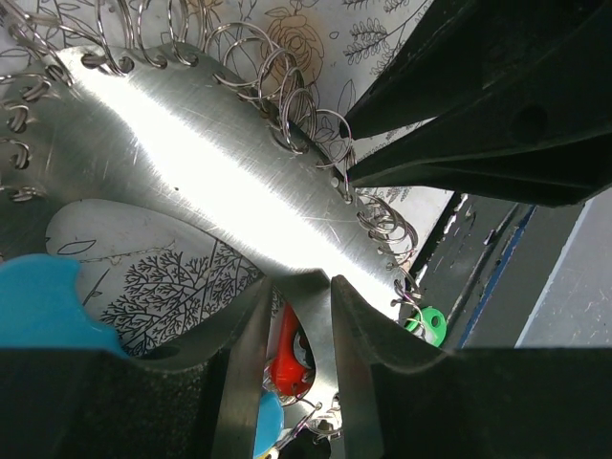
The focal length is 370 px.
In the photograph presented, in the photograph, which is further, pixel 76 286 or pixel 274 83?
pixel 274 83

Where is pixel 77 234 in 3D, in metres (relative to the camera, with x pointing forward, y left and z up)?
(0.114, 0.071, 0.000)

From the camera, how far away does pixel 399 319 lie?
0.185 meters

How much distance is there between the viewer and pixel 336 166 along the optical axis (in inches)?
6.13

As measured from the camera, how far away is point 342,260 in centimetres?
15.9

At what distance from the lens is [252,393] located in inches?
3.97

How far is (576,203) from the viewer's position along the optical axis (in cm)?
12.2

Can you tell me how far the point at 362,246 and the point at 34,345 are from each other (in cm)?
12.0

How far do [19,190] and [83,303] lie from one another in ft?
0.126

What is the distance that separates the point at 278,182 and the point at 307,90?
0.039 meters

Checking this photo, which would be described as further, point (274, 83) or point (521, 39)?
point (274, 83)

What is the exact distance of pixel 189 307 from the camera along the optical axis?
0.447 ft

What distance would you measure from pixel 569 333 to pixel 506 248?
0.133 m

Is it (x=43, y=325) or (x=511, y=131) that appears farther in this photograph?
(x=43, y=325)

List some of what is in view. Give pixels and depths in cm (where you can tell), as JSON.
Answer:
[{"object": "green key", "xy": [428, 325], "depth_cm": 20.2}, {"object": "keyring", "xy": [191, 163]}, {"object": "red key", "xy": [287, 368], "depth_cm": 15.7}]

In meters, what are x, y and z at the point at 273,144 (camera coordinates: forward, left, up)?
(0.138, 0.013, 0.033)

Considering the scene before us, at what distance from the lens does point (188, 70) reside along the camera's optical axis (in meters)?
0.120

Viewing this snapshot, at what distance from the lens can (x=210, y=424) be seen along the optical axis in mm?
61
